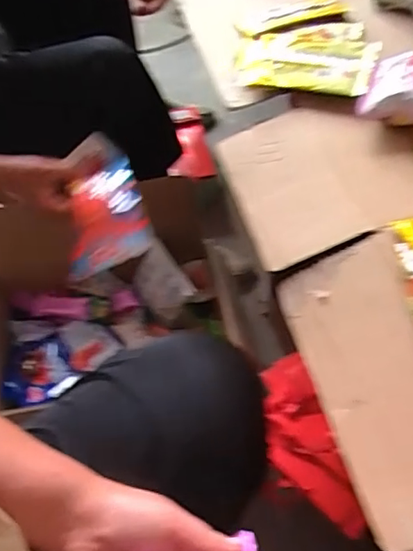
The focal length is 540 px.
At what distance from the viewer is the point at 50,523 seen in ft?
1.281

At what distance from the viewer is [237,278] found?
1124mm

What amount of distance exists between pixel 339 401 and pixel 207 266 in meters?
0.474

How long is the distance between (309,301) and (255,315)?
528mm

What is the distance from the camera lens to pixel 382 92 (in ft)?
2.097

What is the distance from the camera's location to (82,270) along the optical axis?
0.622 metres

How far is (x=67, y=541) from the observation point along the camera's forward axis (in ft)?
1.281

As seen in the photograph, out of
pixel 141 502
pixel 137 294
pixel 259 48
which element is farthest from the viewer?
pixel 137 294

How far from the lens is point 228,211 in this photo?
3.807 feet

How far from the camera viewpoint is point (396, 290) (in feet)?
1.713

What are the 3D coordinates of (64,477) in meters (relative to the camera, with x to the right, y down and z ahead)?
(-0.107, 0.151, 0.405)

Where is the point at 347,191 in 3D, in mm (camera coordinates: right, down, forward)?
(156, -93, 605)

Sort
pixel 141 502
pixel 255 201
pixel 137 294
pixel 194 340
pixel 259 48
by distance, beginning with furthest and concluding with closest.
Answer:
1. pixel 137 294
2. pixel 259 48
3. pixel 255 201
4. pixel 194 340
5. pixel 141 502

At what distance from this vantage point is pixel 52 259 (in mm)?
773

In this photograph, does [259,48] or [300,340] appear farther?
[259,48]

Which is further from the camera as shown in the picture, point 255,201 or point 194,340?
point 255,201

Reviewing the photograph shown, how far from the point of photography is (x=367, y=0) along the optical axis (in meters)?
0.822

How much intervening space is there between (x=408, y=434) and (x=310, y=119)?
1.320 feet

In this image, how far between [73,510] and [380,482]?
0.808 ft

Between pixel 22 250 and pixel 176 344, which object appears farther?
pixel 22 250

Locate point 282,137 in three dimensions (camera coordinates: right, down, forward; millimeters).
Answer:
(95, -173, 685)

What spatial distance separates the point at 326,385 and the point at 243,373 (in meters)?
0.079

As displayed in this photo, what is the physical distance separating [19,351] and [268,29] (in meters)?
0.626
